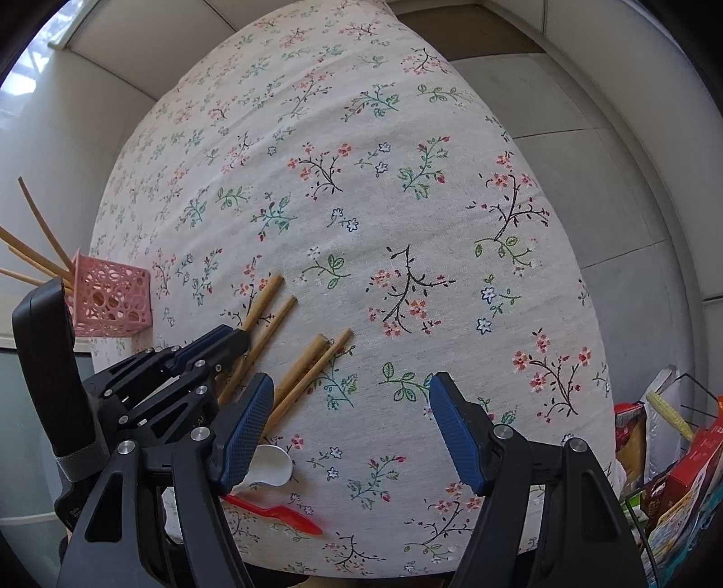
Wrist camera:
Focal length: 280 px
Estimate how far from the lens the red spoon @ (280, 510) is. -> Roughly 17.7 centimetres from the viewpoint.
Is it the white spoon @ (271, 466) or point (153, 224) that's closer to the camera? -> That's the white spoon @ (271, 466).
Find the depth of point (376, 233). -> Estimated at 17.6 centimetres.
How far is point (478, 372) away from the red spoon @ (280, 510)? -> About 18.8 centimetres, straight-line.
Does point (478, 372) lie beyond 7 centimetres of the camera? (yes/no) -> yes
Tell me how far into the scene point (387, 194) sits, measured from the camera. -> The camera is 17.6 centimetres from point (387, 194).
